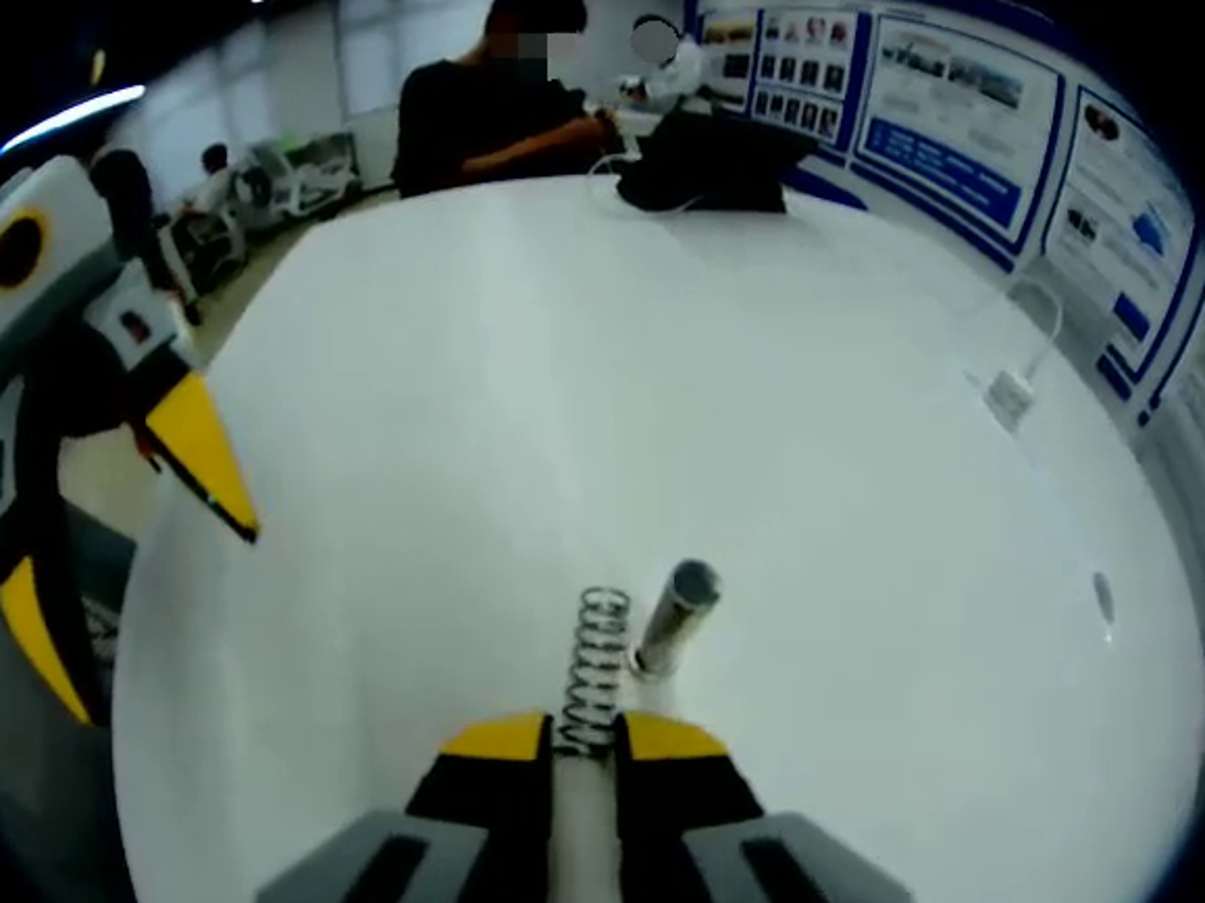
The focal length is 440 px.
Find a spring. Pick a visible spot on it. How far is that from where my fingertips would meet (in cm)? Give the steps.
Where the fingertips would meet: pixel (599, 709), depth ≈ 12.5 cm
Spring: pixel (585, 731), depth ≈ 11.7 cm
Forward = object depth − fingertip depth = 11.7 − 12.5 = -0.8 cm
Right of the fingertips ≈ -0.4 cm
Down from the fingertips ≈ 0.3 cm
Distance = √(forward² + right² + down²) = √((-0.8)² + (-0.4)² + 0.3²) = 0.9 cm
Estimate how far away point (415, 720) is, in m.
0.117
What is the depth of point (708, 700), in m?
0.124
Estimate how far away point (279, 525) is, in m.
0.155
